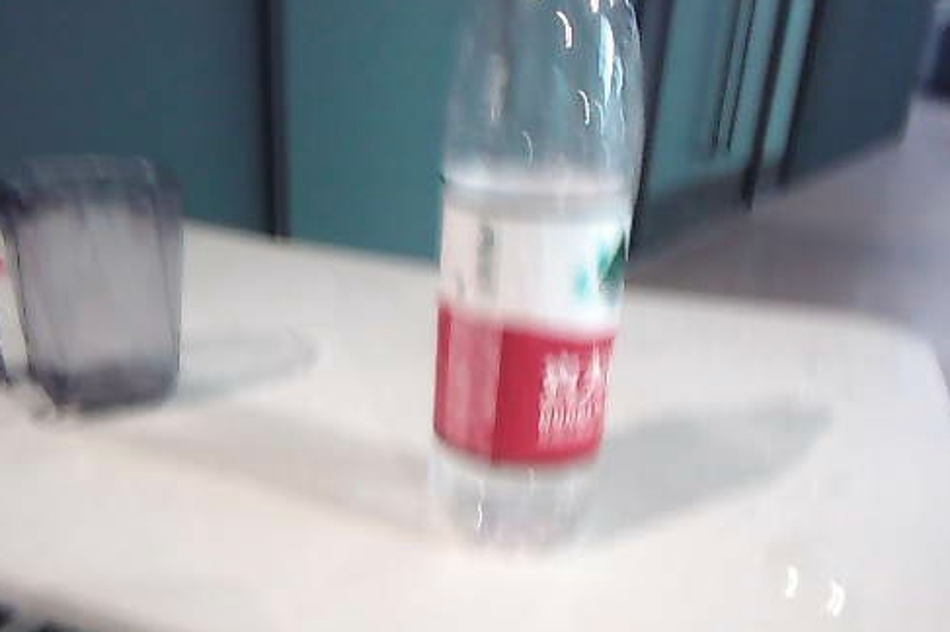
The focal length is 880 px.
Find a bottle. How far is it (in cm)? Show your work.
Pixel: (545, 108)
Endpoints: (443, 229), (627, 247)
Span in pixels = √((627 - 443)² + (247 - 229)²) = 185 px
Physical span ≈ 6.1 cm
Depth = focal length · physical span / span in pixels = 880 · 6.1 / 185 = 29.0 cm
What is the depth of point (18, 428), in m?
0.412
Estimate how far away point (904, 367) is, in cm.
52.3
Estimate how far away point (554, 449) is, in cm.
30.7
